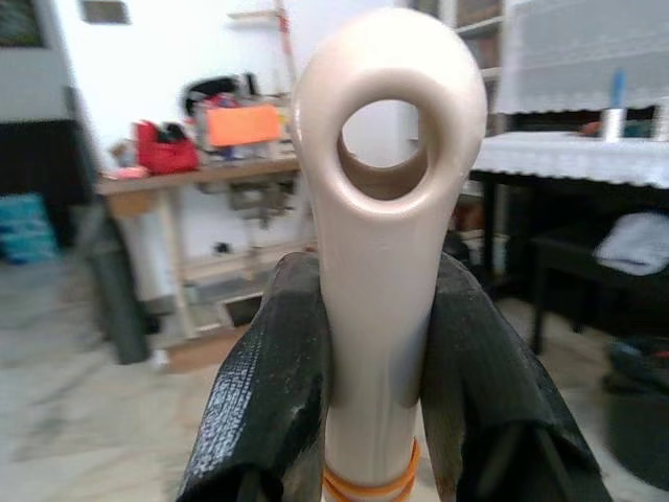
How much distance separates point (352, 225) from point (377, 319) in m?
0.017

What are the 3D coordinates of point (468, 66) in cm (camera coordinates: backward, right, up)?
(-6.1, 1.9, 2.6)

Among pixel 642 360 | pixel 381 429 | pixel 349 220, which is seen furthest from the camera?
pixel 642 360

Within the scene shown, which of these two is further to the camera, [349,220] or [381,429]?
[381,429]

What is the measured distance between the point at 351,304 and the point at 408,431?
0.127ft

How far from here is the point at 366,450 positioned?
0.290 feet

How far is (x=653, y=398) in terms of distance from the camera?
87.9 centimetres

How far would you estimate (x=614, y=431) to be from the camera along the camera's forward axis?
972 millimetres

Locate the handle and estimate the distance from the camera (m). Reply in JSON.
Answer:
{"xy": [376, 261], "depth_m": 0.065}

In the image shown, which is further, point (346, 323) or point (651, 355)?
point (651, 355)

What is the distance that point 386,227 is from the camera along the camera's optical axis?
0.063 meters

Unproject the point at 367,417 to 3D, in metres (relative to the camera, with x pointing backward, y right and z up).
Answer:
(-0.083, 0.005, -0.033)

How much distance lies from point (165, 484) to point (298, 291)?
1.150 metres

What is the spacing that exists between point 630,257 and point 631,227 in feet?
0.338

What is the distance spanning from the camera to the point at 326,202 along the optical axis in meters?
0.064

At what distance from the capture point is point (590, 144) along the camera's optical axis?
1.166 meters

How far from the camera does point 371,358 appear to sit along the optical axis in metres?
0.074

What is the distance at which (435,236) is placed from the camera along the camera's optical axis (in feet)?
0.225
